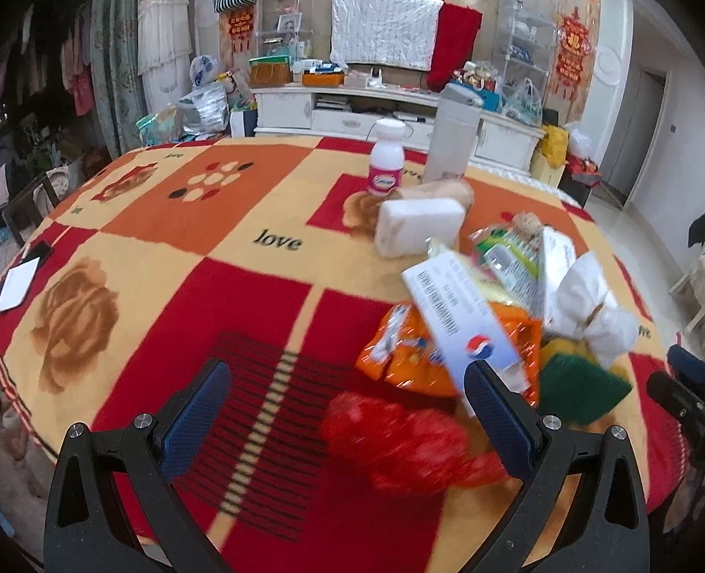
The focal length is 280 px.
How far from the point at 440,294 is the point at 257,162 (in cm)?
41.6

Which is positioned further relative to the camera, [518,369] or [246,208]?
[246,208]

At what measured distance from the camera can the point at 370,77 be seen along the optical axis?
1.537m

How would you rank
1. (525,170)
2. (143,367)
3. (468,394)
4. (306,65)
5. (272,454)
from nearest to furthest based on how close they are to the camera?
(468,394) < (272,454) < (143,367) < (306,65) < (525,170)

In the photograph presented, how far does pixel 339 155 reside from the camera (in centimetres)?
48.3

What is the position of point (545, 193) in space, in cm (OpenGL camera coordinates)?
(41.7, 20.1, -47.6)

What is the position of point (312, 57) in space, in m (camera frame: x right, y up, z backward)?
(-0.288, 1.723, -1.571)

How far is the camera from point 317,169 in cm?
43.5

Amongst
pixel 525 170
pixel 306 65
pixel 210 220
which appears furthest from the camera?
pixel 525 170

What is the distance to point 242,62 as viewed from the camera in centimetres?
153.8

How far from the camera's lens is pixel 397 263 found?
0.956 feet

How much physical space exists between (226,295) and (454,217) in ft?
0.786

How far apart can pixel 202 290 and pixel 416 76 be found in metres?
2.070

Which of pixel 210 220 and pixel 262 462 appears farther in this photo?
pixel 210 220

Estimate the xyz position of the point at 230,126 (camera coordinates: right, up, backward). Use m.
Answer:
(-0.904, 1.193, -1.697)

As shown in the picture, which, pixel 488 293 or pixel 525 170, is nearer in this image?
pixel 488 293

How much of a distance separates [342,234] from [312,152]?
0.269 m

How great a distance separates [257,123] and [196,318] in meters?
1.962

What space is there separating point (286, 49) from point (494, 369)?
7.147ft

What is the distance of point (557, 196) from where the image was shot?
1.577ft

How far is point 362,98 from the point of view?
1590mm

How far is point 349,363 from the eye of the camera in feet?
0.694

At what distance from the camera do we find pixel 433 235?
27.8 cm
